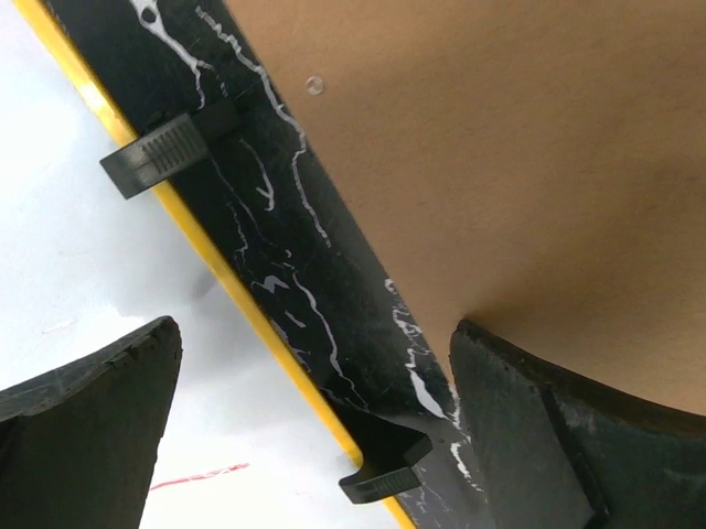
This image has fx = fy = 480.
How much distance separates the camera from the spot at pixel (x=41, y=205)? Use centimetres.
13.3 centimetres or so.
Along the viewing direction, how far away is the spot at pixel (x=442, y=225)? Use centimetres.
About 12.9 centimetres.
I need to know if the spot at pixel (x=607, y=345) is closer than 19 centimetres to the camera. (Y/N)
Y
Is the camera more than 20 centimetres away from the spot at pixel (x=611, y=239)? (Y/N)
N
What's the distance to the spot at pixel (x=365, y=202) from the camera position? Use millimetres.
It's roughly 139 millimetres from the lens.
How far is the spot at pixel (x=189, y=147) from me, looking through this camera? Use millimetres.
The spot at pixel (x=189, y=147) sits about 126 millimetres away.
